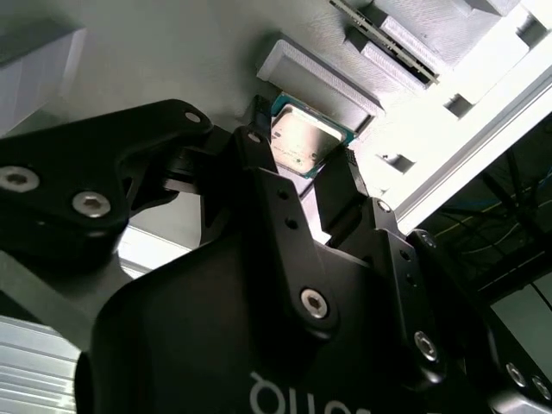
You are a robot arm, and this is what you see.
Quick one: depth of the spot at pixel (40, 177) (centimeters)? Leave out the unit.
7
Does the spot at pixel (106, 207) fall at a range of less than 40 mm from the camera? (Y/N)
N
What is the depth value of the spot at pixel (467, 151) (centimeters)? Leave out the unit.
19
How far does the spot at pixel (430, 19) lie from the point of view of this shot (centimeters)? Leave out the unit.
14
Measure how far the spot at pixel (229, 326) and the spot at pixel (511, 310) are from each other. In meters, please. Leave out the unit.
1.36
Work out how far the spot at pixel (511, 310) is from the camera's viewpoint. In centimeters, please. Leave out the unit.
112
